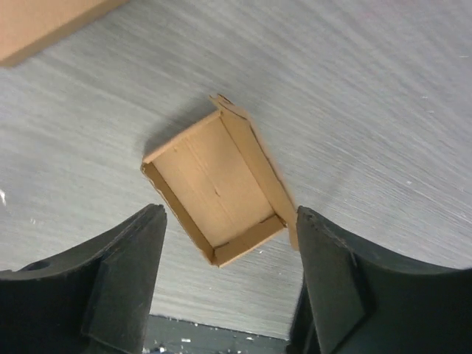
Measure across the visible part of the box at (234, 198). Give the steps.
Physical size ≈ 14.5 cm
Endpoints: (185, 130), (266, 241)
Apparent size = √((266 − 185)² + (241 − 130)²) = 137 px
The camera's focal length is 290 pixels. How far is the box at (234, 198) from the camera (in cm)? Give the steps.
Distance from the camera = focal length × physical size ÷ apparent size = 290 × 14.5 ÷ 137 = 30.7 cm
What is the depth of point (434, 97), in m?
0.325
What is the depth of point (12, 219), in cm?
26.7
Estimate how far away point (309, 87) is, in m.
0.286
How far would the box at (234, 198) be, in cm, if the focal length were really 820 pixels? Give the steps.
Distance from the camera = focal length × physical size ÷ apparent size = 820 × 14.5 ÷ 137 = 86.8 cm
